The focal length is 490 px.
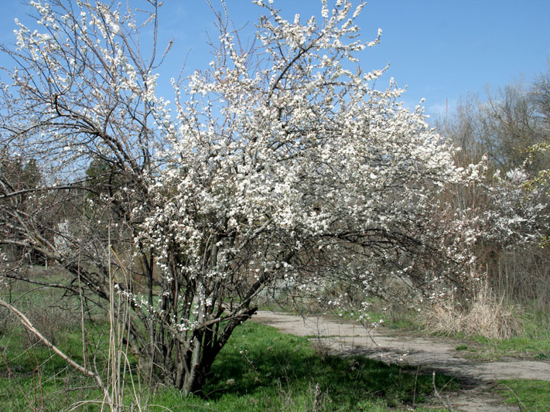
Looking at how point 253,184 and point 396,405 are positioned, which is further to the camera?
point 396,405

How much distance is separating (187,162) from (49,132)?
5.16 ft

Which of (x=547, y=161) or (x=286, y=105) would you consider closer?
(x=286, y=105)

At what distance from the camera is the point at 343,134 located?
16.0 feet

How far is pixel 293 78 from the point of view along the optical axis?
5268 mm

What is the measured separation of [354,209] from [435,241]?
5.04ft

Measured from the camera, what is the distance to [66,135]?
17.1 ft

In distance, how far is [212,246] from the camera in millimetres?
5048

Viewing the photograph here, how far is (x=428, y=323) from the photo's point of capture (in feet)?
36.6

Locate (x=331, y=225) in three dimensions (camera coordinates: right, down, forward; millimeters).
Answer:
(597, 205, 5153)

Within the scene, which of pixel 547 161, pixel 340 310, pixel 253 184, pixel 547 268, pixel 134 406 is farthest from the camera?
pixel 547 161

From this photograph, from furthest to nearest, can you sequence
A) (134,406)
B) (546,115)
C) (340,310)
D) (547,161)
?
(546,115)
(547,161)
(340,310)
(134,406)

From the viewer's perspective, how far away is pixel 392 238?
17.8 ft

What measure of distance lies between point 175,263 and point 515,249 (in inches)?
452

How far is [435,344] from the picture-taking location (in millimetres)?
9786

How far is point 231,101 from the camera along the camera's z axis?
5.25 meters

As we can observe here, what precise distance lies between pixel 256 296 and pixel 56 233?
7.47ft

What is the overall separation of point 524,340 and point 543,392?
3878mm

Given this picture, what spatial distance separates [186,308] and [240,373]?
6.74 ft

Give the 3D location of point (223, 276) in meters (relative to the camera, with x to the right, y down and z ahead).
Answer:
(-0.52, 0.70, 4.81)

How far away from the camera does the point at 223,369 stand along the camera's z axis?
7027mm

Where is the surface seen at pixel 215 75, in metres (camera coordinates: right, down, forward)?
(-0.66, -1.45, 5.36)
